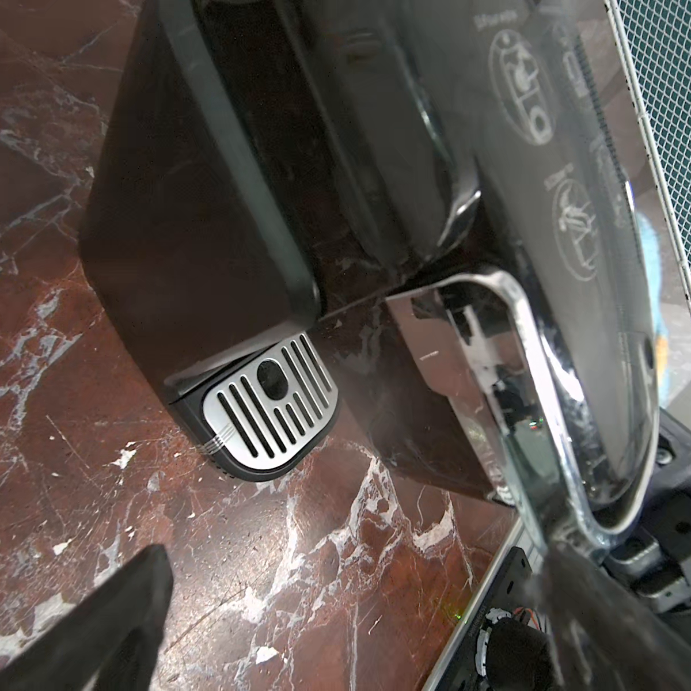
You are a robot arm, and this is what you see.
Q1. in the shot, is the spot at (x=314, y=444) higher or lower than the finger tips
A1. Higher.

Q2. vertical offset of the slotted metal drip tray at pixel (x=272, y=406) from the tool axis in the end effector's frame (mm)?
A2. 71 millimetres down.

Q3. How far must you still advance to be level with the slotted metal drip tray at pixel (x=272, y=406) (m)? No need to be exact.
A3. 0.16 metres.

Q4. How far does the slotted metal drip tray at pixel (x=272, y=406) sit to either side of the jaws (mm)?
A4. 58 millimetres left.

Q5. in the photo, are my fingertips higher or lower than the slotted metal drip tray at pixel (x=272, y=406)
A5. Lower.

